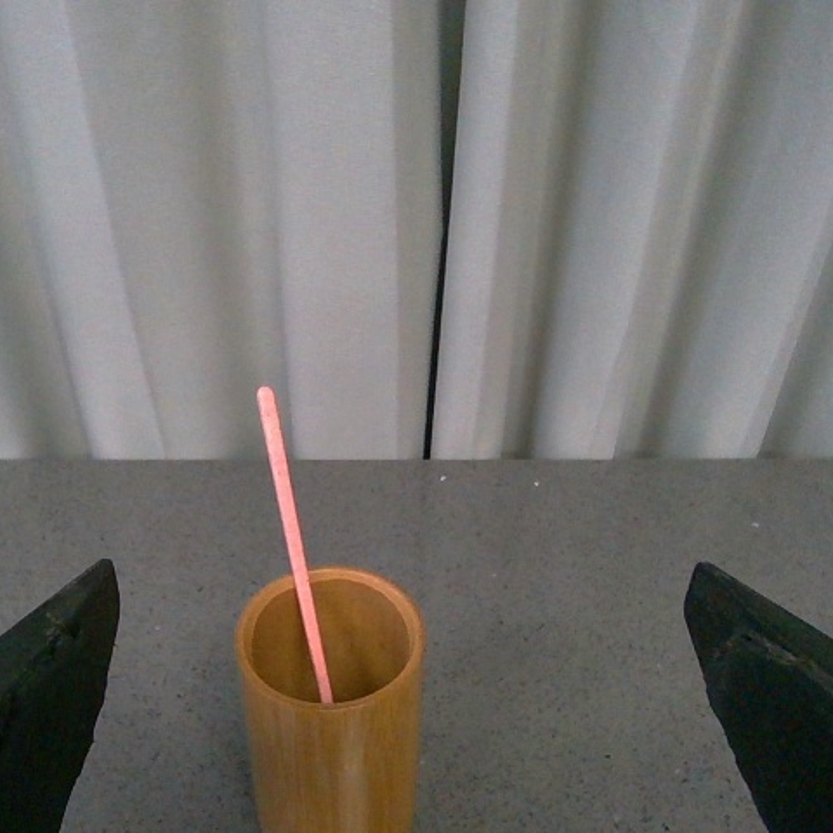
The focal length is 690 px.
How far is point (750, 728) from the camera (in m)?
0.086
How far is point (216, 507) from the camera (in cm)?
57.8
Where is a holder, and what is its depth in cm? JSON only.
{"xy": [330, 710], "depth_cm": 25.7}
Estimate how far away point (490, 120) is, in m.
0.486
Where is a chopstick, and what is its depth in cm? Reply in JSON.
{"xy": [290, 540], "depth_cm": 31.5}
